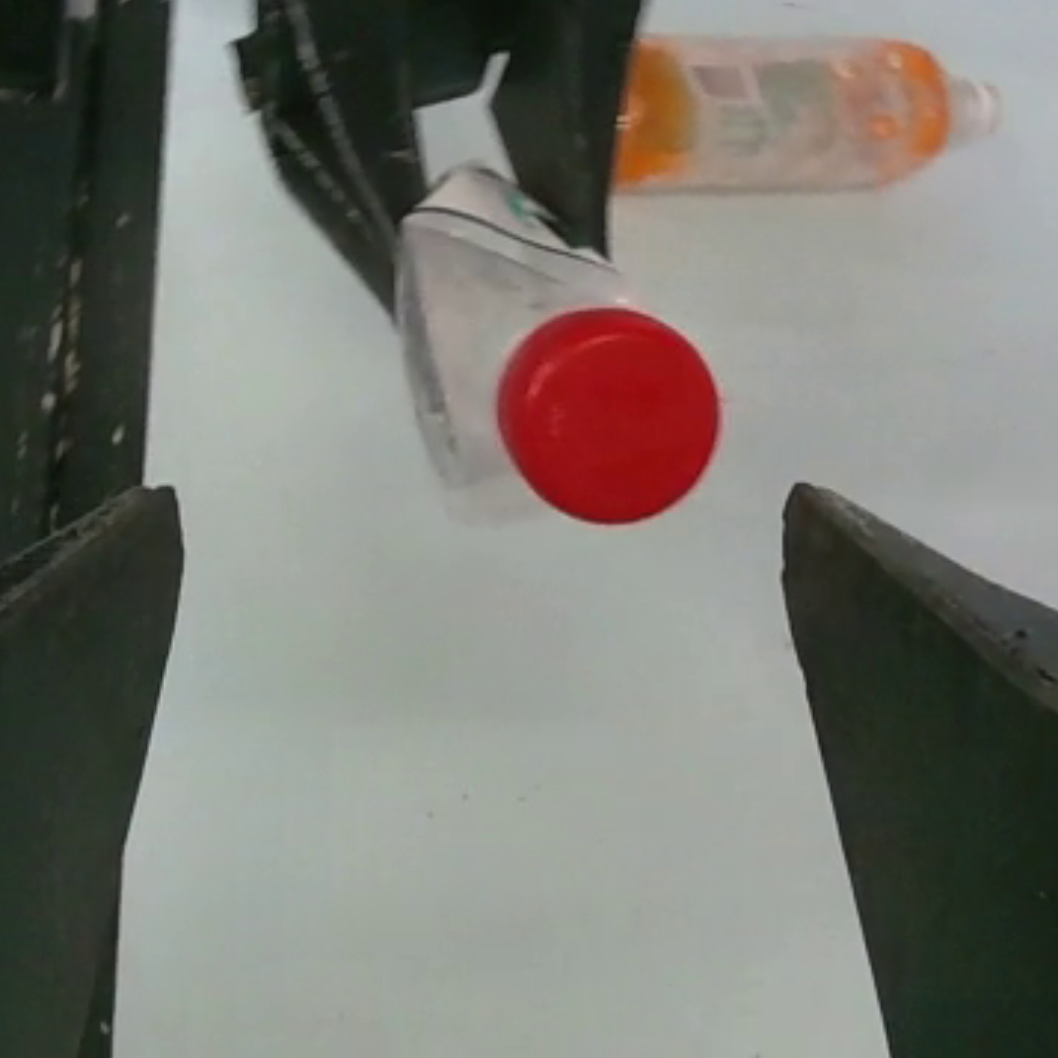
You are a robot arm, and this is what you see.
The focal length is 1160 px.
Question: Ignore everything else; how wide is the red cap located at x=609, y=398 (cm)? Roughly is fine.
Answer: Approx. 3 centimetres

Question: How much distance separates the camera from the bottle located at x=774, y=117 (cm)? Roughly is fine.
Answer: Approx. 50 centimetres

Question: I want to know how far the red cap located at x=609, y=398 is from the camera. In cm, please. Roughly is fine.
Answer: Approx. 17 centimetres

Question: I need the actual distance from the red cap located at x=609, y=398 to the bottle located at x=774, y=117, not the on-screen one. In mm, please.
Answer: Approx. 369 millimetres

